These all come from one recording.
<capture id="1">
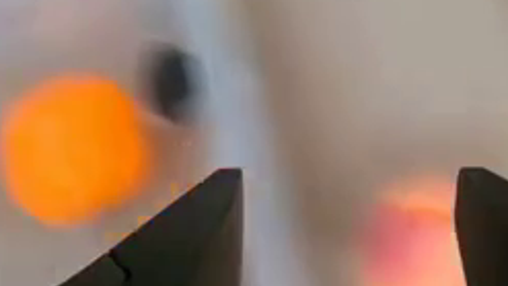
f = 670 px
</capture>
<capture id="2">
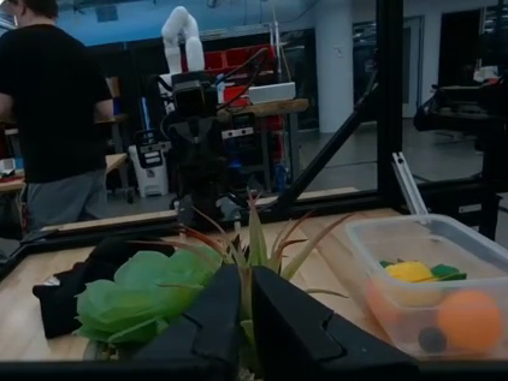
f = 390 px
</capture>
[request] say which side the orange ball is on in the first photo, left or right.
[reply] left
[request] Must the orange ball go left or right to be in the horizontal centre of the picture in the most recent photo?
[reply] left
